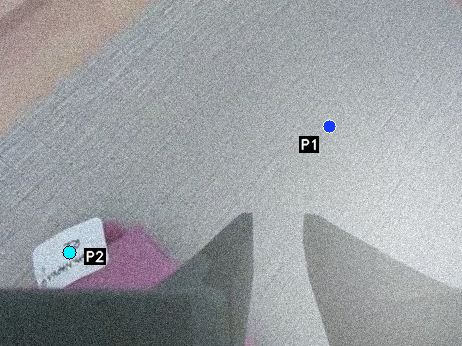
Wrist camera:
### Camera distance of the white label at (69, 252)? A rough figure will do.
20 cm

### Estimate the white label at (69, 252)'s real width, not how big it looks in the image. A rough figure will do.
3 cm

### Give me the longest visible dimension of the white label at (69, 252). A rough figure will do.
5 cm

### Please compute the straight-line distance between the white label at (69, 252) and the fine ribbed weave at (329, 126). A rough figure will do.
21 cm

